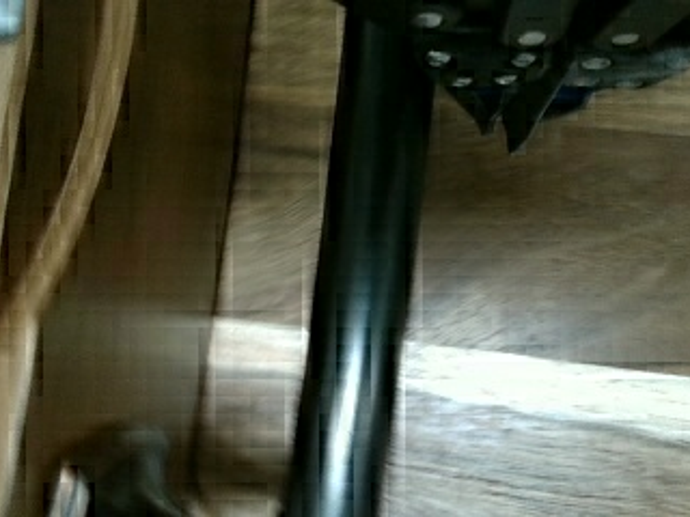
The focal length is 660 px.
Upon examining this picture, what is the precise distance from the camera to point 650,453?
19.5 centimetres

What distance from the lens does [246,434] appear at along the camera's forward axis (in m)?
0.207

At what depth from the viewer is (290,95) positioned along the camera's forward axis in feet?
0.709

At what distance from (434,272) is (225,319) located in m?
0.067

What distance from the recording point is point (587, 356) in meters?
0.199

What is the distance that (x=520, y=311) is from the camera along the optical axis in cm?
20.3

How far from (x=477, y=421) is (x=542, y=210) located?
6.8 centimetres

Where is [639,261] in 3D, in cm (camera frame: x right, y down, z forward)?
(9.0, 0.1, 20.0)

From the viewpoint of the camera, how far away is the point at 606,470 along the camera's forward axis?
7.72 inches

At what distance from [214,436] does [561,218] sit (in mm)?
127

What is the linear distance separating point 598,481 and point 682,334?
0.166ft

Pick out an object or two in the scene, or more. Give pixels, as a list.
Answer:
- black bar handle (359,300)

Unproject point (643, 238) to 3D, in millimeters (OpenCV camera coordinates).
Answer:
(91, -6, 201)

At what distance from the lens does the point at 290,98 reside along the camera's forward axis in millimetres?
216

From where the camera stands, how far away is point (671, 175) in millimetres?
202
